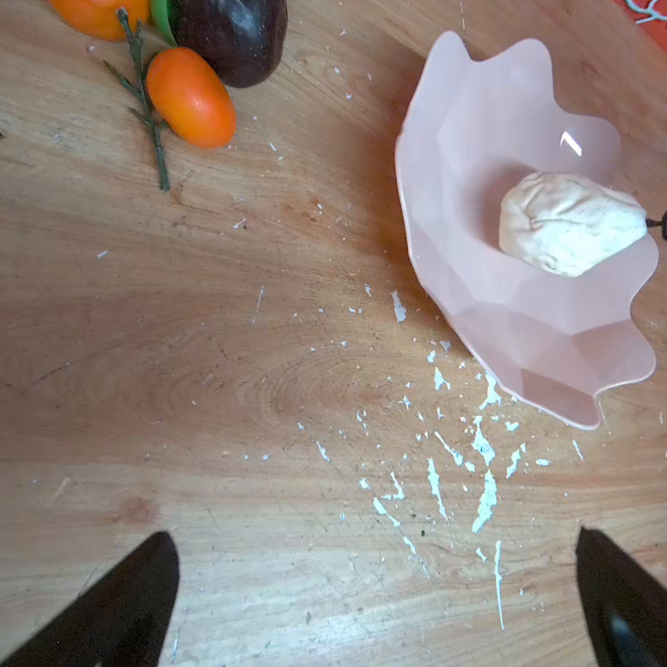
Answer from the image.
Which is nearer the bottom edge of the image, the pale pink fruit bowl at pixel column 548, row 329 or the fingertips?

The fingertips are nearer the bottom of the image than the pale pink fruit bowl at pixel column 548, row 329.

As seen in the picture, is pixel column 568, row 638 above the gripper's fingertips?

No.

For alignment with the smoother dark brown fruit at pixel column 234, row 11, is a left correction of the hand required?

yes

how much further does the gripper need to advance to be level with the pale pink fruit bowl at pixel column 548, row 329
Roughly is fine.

Roughly 22 centimeters.

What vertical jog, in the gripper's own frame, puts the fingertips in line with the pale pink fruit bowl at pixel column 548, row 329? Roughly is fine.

Move 6 centimeters down.

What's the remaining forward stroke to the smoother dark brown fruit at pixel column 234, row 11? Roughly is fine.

17 centimeters ahead.

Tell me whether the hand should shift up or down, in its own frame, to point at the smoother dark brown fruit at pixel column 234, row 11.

Shift up.

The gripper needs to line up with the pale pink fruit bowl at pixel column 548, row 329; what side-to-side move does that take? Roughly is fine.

14 centimeters to the right, roughly.

